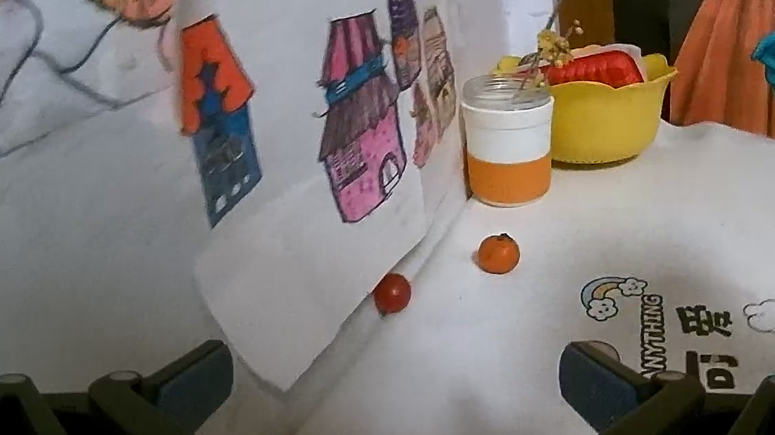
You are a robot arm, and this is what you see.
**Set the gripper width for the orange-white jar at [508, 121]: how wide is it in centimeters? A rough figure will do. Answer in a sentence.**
The span of the orange-white jar at [508, 121] from edge to edge is 7 cm.

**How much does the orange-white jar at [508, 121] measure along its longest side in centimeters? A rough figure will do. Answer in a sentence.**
The physical length of the orange-white jar at [508, 121] comes to roughly 12 cm.

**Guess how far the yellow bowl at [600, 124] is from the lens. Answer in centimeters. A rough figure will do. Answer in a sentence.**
In camera coordinates, the yellow bowl at [600, 124] has a depth of 46 cm.

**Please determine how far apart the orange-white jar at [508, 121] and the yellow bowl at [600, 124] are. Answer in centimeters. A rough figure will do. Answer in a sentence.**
The segment joining the orange-white jar at [508, 121] and the yellow bowl at [600, 124] has a length of 11 cm.

